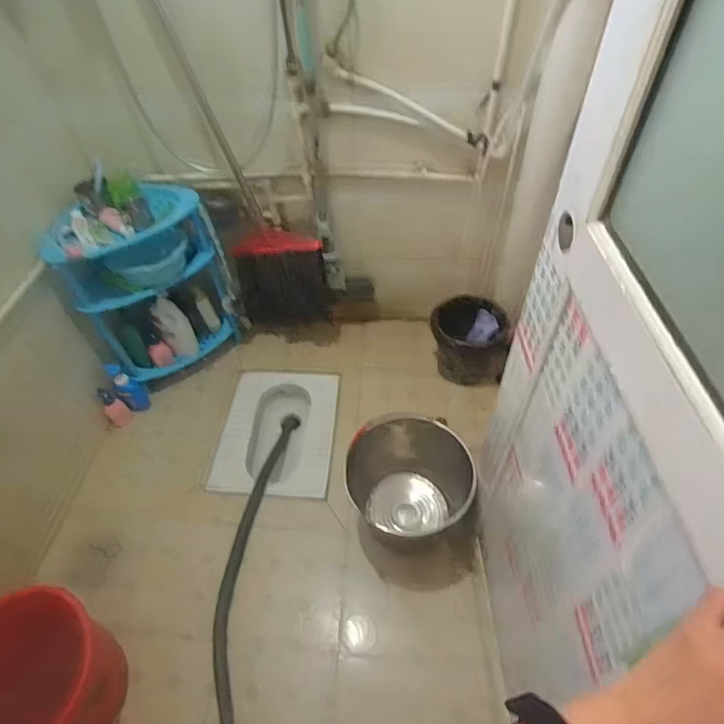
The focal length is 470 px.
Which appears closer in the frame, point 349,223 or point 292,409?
point 349,223

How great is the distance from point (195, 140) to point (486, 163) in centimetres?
91.2

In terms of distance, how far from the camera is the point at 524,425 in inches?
32.96

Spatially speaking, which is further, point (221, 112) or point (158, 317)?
point (158, 317)

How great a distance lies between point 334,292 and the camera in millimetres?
1770

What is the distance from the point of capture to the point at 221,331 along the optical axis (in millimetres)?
1837

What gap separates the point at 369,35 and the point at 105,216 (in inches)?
36.67

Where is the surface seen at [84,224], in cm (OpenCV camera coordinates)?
(-87.3, -43.4, 141.0)

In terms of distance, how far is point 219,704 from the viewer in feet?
3.689

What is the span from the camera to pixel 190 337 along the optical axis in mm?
1790

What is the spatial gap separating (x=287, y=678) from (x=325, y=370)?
0.965 metres

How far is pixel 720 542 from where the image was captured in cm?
36.3

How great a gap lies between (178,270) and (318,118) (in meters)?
0.717

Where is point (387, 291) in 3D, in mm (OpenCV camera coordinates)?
(96, -275, 1821)

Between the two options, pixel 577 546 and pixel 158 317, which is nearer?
pixel 577 546

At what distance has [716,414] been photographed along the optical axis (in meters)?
0.370

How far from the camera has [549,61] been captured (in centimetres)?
113.3

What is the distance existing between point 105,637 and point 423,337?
1.357 m

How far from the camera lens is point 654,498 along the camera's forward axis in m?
0.462

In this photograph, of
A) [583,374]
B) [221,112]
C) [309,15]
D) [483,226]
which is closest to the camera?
[583,374]

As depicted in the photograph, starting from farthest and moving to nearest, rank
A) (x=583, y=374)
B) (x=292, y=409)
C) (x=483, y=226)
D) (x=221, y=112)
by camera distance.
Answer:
1. (x=292, y=409)
2. (x=483, y=226)
3. (x=221, y=112)
4. (x=583, y=374)

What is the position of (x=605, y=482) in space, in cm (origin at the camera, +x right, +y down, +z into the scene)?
(27.5, 13.6, 56.0)

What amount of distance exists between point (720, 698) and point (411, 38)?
1397 millimetres
